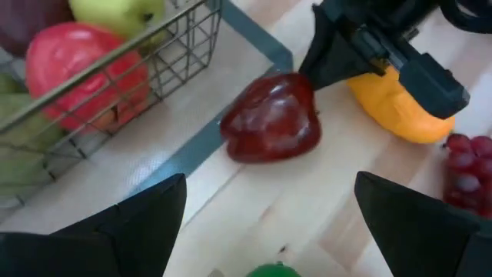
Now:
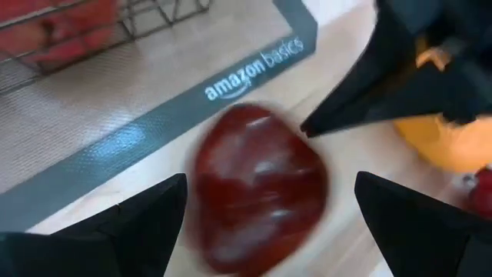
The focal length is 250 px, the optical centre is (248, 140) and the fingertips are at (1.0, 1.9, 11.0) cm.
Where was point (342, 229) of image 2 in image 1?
[338, 212]
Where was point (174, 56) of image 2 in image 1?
[191, 104]
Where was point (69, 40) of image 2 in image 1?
[125, 111]
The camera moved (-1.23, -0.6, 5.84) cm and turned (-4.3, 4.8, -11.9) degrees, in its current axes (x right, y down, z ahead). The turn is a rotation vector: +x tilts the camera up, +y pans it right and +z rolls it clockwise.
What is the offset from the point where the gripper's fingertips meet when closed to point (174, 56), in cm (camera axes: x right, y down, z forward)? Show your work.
Match in image 1: (191, 104)
Lens distortion: small
With the camera's turn undone = (191, 104) rotated by (4.3, -4.8, 11.9) degrees = (179, 70)
Parallax in y = 70 − 56 = 14 px
Pixels from centre = 70 − 140 = -70 px
Depth = (focal length × move down − pixels from centre × move ahead) / parallax = (250 × (-0.6) − (-70) × 5.84) / 14 = (-150 − (-408.8)) / 14 = 258.8 / 14 = 18.5 cm
Right of the camera = (x − centre x) × depth / focal length = (174 − 248) × 18.5 / 250 = -5.5 cm
Down from the camera = (y − centre y) × depth / focal length = (56 − 140) × 18.5 / 250 = -6.2 cm
Offset = (right, down, depth) − fingertips = (-5.5, -6.2, 18.5) − (1.0, 1.9, 11.0) = (-6.5, -8.1, 7.5) cm
Would closing now pinch that exact spot? no
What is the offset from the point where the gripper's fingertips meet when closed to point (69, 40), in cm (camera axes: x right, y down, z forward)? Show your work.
Match in image 1: (125, 111)
Lens distortion: small
With the camera's turn undone = (125, 111) rotated by (4.3, -4.8, 11.9) degrees = (107, 61)
Parallax in x = 107 − 69 = 38 px
Pixels from centre = 107 − 248 = -141 px
Depth = (focal length × move right − pixels from centre × move ahead) / parallax = (250 × (-1.23) − (-141) × 5.84) / 38 = (-307.5 − (-823.44)) / 38 = 515.94 / 38 = 13.6 cm
Right of the camera ≈ -9.9 cm
Down from the camera ≈ -5.5 cm
Offset = (right, down, depth) − fingertips = (-9.9, -5.5, 13.6) − (1.0, 1.9, 11.0) = (-10.9, -7.4, 2.6) cm
Would closing now pinch that exact spot? no
